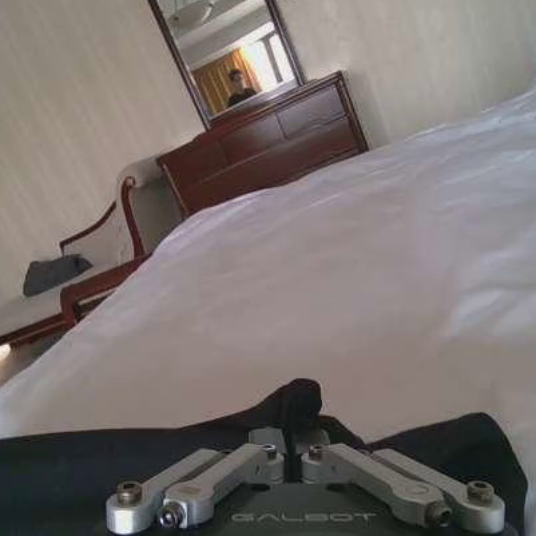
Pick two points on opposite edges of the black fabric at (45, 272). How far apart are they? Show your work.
Real size ≈ 44.9 cm
Endpoints: (24, 281), (84, 258)
Size in pixels = √((84 - 24)² + (281 - 258)²) = 64 px
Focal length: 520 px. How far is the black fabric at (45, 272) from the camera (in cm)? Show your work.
Depth = focal length · real size / size in pixels = 520 · 44.9 / 64 = 364.8 cm
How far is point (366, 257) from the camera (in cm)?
61.6
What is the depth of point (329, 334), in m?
0.49
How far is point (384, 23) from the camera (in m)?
3.00
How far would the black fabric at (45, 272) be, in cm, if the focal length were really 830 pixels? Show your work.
Depth = focal length · real size / size in pixels = 830 · 44.9 / 64 = 582.3 cm
